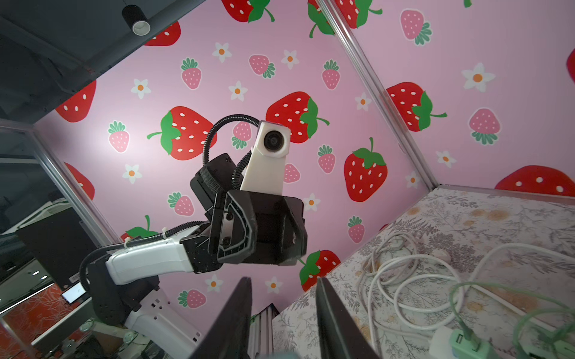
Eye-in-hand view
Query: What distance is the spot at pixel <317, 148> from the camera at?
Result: About 72.8 centimeters from the camera.
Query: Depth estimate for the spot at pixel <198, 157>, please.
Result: Maybe 69.7 centimeters.
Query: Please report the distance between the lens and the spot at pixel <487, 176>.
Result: About 56.5 centimeters from the camera.
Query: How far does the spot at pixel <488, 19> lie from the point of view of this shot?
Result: Looks like 38.7 centimeters.
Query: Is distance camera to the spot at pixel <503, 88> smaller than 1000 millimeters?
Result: yes
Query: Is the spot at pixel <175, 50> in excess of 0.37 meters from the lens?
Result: yes
